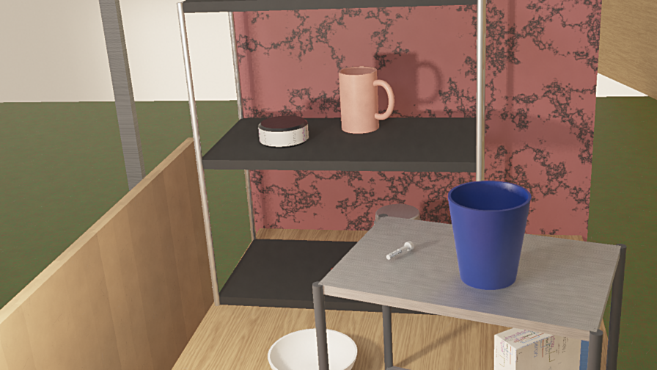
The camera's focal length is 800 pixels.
Let me know the depth of the cup at (488, 231). Give it in centimetres.

86.5 centimetres

How far does the camera sit from the can at (283, 131)? Give it in centimetres.

134.5 centimetres

What's the distance to the mug at (361, 99) from the camera position? Give it in centimetres.

139.0 centimetres

Depth to the bolt at (399, 251), please. Give it in centimetres.

99.0 centimetres

Length of the straight line joining the mug at (361, 99) and the spot at pixel (518, 255)? Give it in centimetres.

56.4 centimetres

Now find how far the bolt at (399, 251) is from the can at (283, 131). Give it in centimetres.

42.7 centimetres

